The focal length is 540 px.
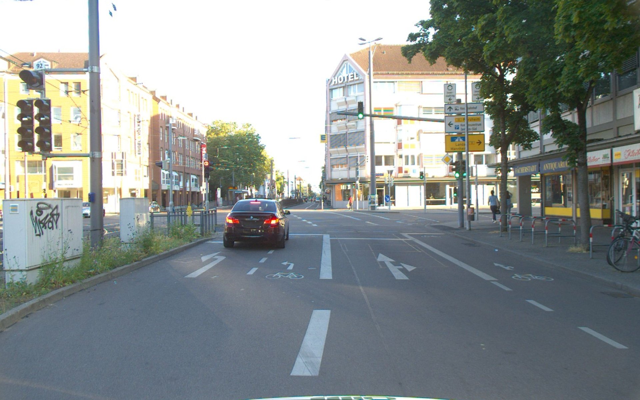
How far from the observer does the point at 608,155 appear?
18768 mm

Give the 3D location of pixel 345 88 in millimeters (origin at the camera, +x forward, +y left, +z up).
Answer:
(72818, -2705, 13974)

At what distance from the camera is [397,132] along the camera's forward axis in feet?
231

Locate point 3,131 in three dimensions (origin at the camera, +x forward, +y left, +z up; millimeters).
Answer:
(66680, 39809, 7686)

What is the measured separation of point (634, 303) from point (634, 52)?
15.3ft

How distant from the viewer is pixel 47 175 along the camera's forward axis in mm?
67788

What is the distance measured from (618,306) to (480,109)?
1967cm

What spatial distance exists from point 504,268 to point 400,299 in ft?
16.1

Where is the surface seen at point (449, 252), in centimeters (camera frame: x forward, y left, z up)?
(1594, -367, -159)

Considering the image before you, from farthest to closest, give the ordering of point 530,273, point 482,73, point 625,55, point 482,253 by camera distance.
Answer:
point 482,73 > point 482,253 > point 530,273 > point 625,55

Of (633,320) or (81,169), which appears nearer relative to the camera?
(633,320)

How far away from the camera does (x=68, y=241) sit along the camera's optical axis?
9867 millimetres

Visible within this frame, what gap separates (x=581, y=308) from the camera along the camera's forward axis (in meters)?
8.00

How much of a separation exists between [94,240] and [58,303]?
13.3ft

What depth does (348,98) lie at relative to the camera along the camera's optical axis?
71.4 m

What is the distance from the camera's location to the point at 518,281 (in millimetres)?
10609

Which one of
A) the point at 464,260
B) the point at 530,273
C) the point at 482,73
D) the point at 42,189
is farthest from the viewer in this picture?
the point at 42,189

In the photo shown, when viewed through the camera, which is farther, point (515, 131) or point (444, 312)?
point (515, 131)

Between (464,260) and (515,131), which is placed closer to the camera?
(464,260)

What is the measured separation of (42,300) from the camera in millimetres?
7780

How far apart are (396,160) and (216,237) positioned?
52366 millimetres

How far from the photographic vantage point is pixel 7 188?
67.4 metres

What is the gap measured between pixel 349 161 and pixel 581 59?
59.6 m
